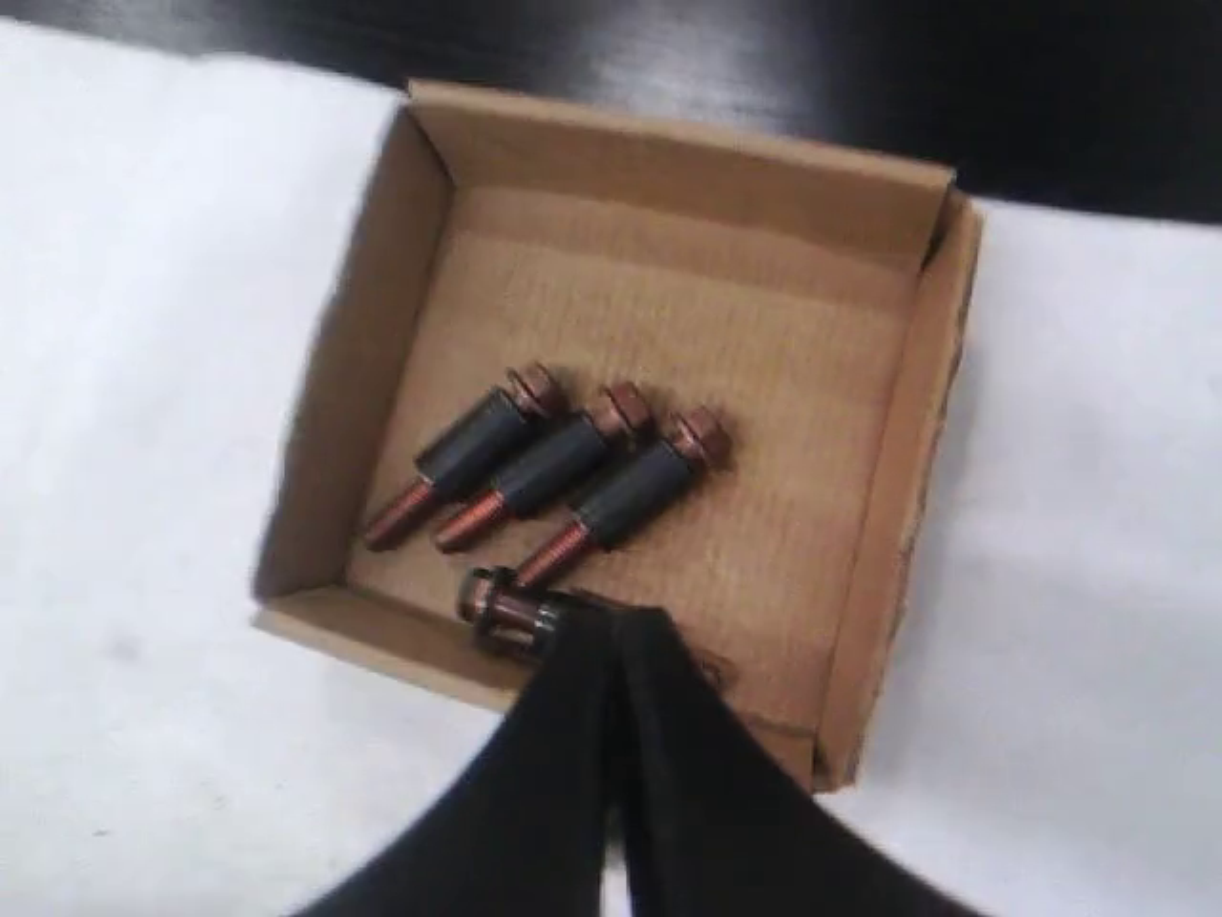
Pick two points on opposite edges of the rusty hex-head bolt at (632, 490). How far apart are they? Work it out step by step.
Actual span ≈ 7.4 cm
Edge pixels: (515, 582), (719, 424)
Apparent span = √((719 - 515)² + (582 - 424)²) = 258 px
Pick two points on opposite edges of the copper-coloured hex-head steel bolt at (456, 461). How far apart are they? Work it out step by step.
Actual span ≈ 7.5 cm
Edge pixels: (365, 541), (553, 376)
Apparent span = √((553 - 365)² + (541 - 376)²) = 250 px
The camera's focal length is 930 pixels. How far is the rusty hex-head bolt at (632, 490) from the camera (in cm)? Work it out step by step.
Distance from the camera = focal length · actual span / apparent span = 930 · 7.4 / 258 = 26.7 cm
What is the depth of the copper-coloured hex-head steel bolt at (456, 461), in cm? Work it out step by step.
Distance from the camera = focal length · actual span / apparent span = 930 · 7.5 / 250 = 27.9 cm
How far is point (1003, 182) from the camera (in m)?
0.28
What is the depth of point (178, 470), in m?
0.30
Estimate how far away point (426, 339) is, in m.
0.29
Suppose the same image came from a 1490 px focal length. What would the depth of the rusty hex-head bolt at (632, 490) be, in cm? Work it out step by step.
Distance from the camera = focal length · actual span / apparent span = 1490 · 7.4 / 258 = 42.7 cm
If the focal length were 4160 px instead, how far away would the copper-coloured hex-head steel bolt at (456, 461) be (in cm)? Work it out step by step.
Distance from the camera = focal length · actual span / apparent span = 4160 · 7.5 / 250 = 124.8 cm
